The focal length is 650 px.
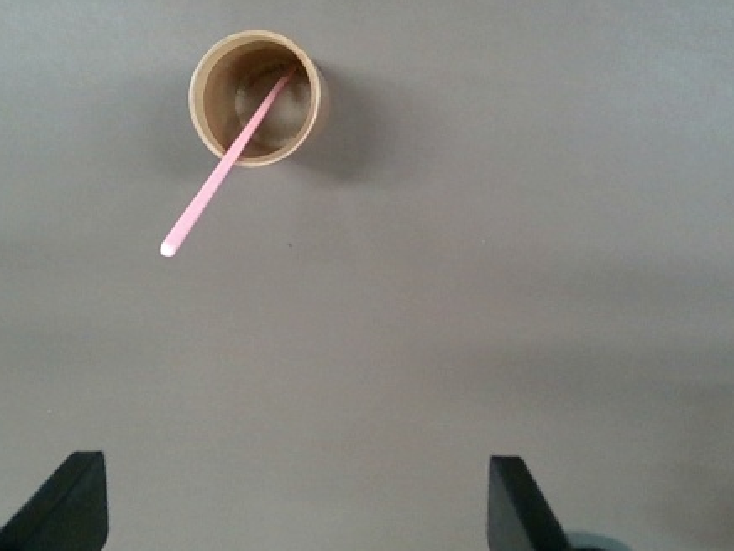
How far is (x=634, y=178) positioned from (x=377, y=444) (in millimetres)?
312

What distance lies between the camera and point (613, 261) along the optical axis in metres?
0.543

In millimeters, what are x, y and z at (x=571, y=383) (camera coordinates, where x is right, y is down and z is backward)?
(176, 92, -570)

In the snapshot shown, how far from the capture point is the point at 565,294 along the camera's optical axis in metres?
0.550

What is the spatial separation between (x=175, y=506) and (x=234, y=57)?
408 millimetres

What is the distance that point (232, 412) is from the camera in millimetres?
576

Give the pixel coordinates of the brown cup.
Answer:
[249, 108]

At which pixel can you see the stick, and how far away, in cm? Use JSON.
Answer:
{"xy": [207, 190], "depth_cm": 36.6}

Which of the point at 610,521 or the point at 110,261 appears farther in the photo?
the point at 610,521

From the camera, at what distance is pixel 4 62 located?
0.501 metres

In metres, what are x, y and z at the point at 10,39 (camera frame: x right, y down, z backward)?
(-0.285, -0.188, -0.497)

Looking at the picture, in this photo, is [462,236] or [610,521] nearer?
[462,236]

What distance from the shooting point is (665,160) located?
522 millimetres

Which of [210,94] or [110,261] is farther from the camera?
[110,261]

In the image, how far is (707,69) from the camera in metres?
0.505

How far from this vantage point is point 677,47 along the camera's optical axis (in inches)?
19.71

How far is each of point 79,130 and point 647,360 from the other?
51.2 centimetres

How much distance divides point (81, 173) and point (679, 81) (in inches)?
19.15

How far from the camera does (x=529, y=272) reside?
545 mm
